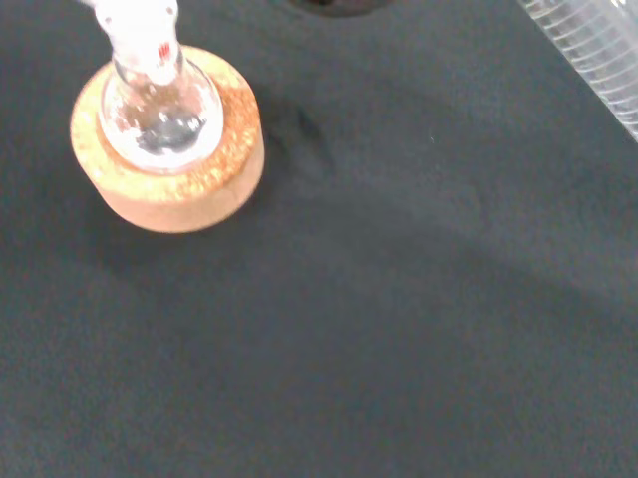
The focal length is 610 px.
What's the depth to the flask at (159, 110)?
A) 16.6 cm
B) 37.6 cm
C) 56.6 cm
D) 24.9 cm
D) 24.9 cm
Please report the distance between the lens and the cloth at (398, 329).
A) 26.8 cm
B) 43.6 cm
A) 26.8 cm
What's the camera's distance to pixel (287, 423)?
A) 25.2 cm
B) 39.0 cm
A) 25.2 cm
